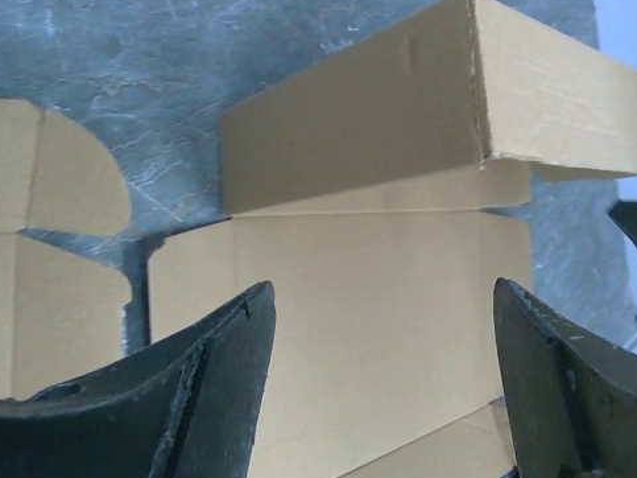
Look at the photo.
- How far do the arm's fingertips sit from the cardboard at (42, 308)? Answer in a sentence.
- From the fingertips, the distance to the cardboard at (42, 308) comes to 17.9 cm.
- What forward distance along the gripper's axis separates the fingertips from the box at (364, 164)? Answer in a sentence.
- The box at (364, 164) lies ahead of the gripper tips, along the gripper axis, by 7.5 cm.
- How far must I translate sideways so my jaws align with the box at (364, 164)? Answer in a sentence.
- Compared with the fingertips, the box at (364, 164) sits off to the side by 0.7 cm to the left.
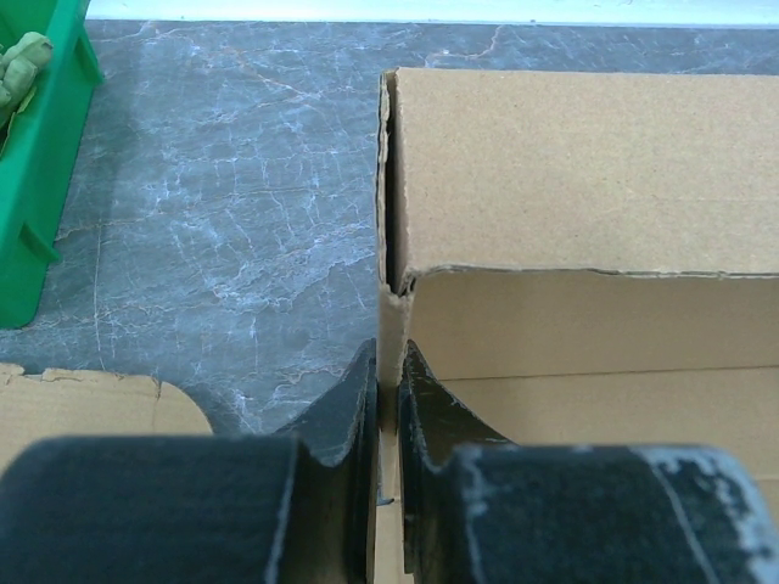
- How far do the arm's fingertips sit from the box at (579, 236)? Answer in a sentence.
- From the fingertips, the distance to the box at (579, 236) comes to 7.9 cm.
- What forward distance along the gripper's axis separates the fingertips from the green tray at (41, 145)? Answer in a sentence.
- The green tray at (41, 145) lies ahead of the gripper tips, along the gripper axis, by 13.6 cm.
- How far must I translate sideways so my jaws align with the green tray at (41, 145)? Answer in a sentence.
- Compared with the fingertips, the green tray at (41, 145) sits off to the side by 18.1 cm to the left.
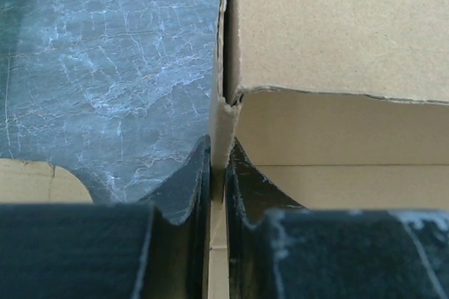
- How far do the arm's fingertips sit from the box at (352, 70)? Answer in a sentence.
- From the fingertips, the distance to the box at (352, 70) comes to 7.7 cm.
